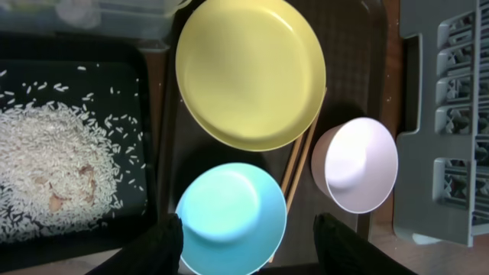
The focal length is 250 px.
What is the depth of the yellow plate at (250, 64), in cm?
30.5
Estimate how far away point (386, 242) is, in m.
0.391
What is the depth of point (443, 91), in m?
0.337
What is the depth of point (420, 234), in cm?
35.6
